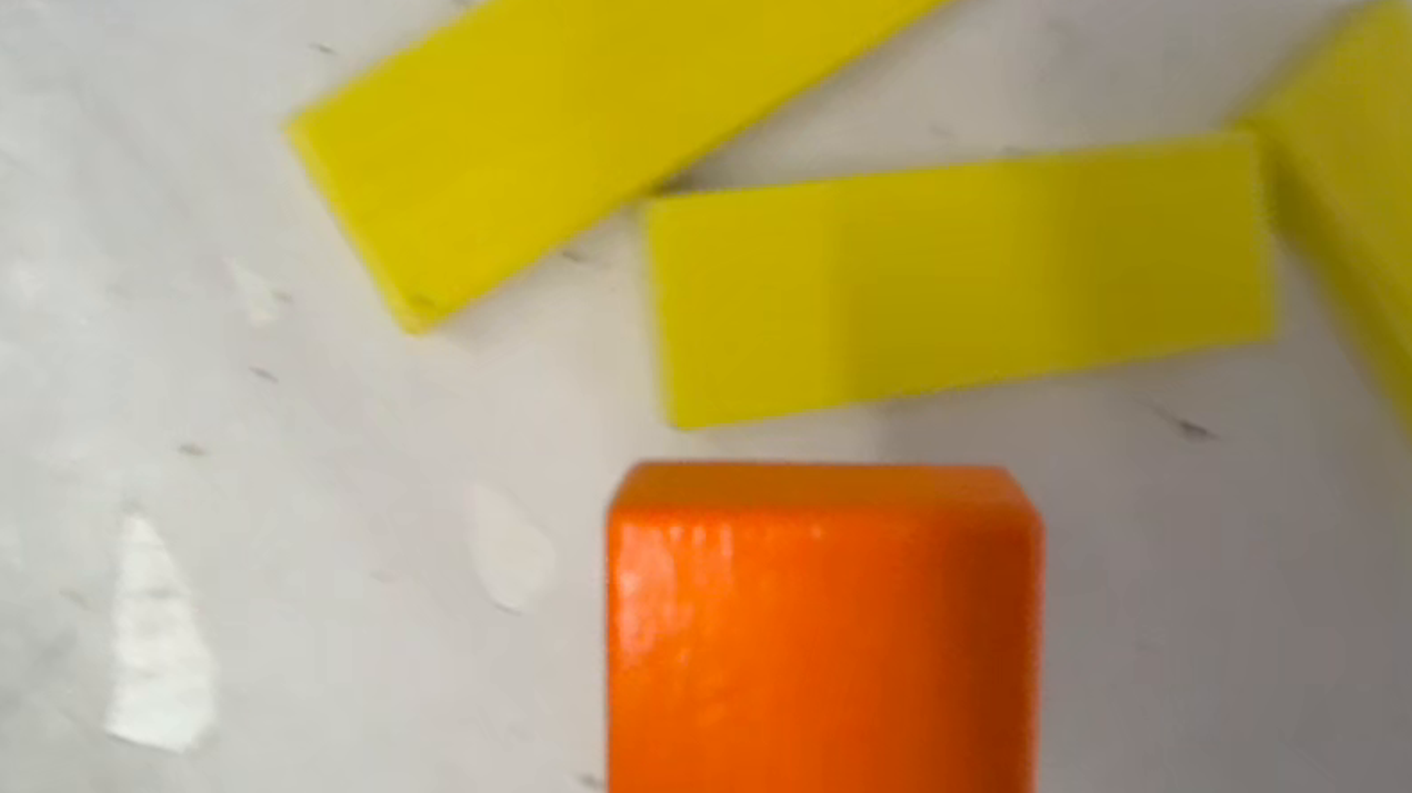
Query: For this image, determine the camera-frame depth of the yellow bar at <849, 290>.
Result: 6.4 inches
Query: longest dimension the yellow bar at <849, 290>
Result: 3.5 inches
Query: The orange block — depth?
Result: 3.1 inches
